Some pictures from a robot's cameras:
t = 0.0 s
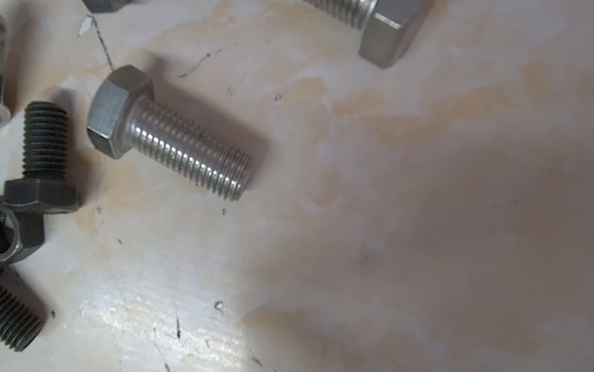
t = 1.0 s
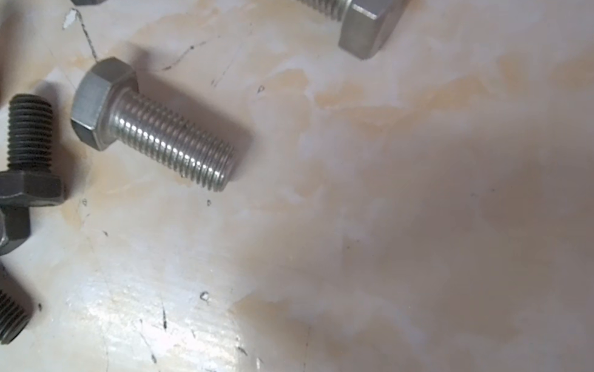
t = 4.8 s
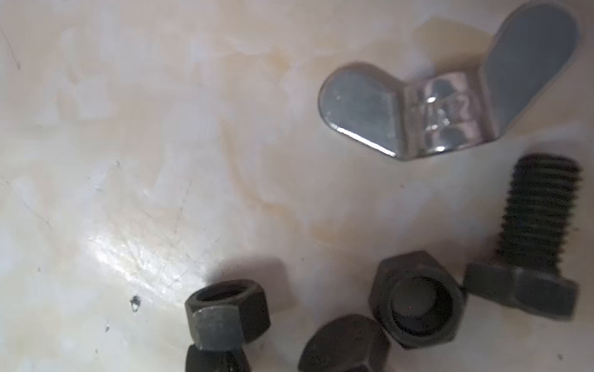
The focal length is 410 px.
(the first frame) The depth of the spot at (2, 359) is 6 in.
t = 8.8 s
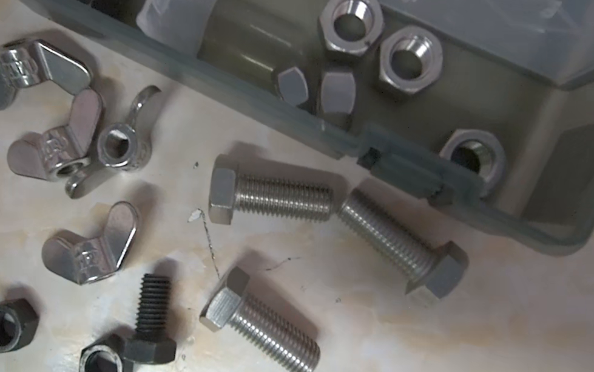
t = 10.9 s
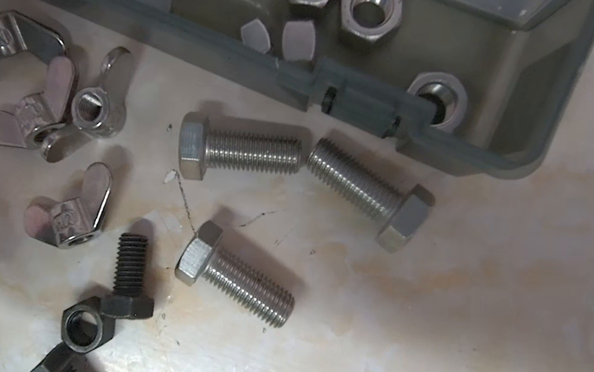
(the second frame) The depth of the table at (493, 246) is 5 in.
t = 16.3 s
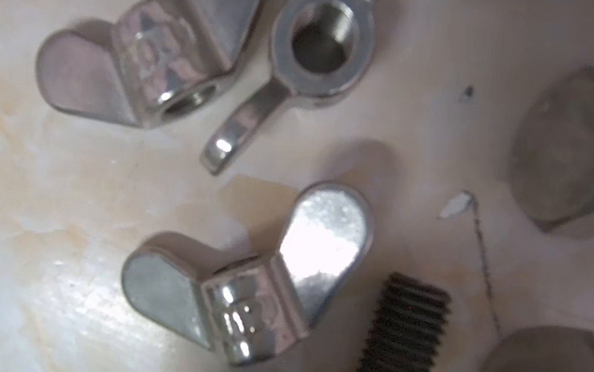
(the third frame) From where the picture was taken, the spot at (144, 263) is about 5 in away.
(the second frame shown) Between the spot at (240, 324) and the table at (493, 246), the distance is 3 in.
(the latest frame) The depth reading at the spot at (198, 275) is 3 in.
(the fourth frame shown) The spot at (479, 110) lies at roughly 7 in from the camera.
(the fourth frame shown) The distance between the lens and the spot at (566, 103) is 7 in.
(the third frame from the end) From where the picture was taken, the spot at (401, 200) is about 7 in away.
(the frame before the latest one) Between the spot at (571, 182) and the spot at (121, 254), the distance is 8 in.
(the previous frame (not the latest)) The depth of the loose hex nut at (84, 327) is 7 in.
